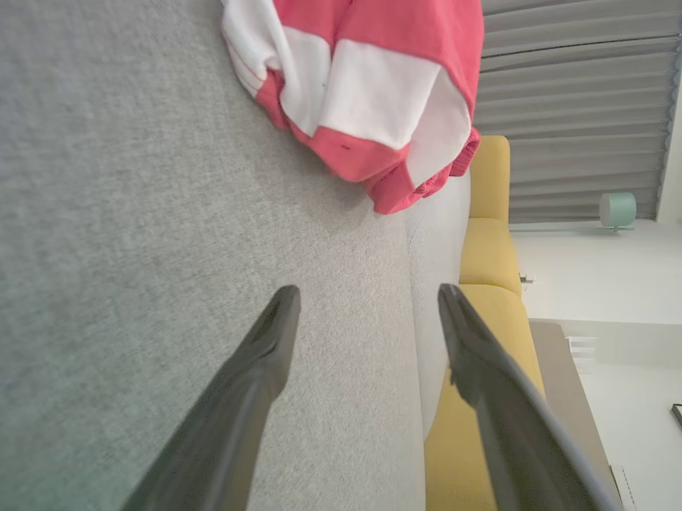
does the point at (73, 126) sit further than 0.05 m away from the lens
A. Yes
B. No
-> A
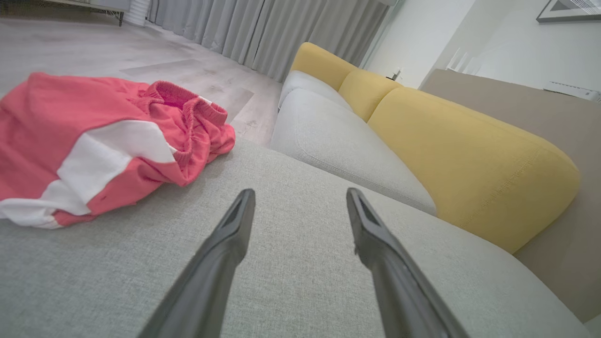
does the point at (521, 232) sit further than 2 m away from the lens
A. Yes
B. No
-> B
